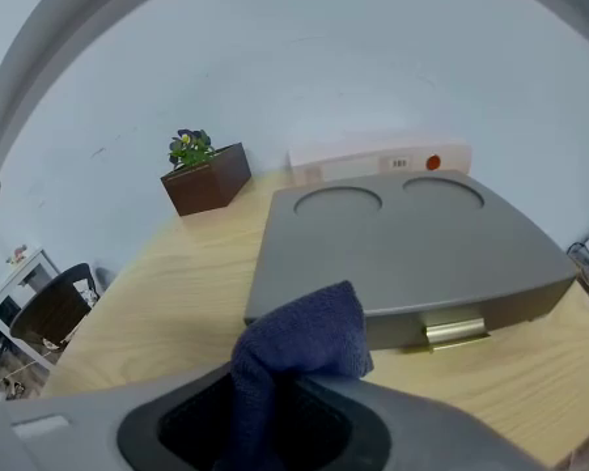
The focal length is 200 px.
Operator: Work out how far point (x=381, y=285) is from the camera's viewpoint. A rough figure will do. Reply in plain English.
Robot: Point (x=381, y=285) sits about 10 centimeters away.
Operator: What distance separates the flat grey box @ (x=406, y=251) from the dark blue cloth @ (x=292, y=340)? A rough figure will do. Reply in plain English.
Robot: That's roughly 9 centimeters.
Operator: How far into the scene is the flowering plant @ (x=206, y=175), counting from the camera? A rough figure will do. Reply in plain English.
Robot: I'd estimate 35 centimeters.
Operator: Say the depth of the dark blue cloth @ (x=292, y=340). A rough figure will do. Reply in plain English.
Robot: 9 centimeters from the camera.
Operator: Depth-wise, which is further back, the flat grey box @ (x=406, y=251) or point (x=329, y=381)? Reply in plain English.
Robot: Looks like the flat grey box @ (x=406, y=251).
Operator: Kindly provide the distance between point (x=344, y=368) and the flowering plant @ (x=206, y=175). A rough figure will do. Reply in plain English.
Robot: About 37 centimeters, straight-line.
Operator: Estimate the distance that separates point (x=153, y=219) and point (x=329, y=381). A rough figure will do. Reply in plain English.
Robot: 76 centimeters
